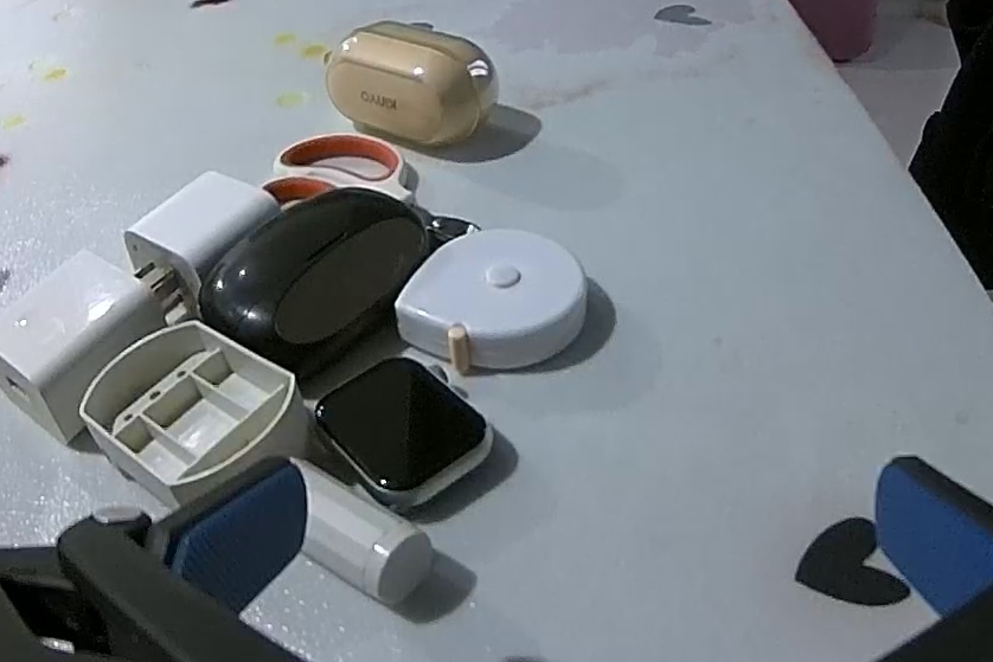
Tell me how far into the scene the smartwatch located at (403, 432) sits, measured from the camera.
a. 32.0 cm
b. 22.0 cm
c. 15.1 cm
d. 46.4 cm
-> b
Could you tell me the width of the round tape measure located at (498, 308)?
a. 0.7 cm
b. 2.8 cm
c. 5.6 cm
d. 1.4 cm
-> c
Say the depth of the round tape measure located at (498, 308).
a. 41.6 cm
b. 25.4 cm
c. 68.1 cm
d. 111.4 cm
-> b
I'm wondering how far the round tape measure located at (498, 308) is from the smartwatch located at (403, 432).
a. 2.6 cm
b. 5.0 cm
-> b
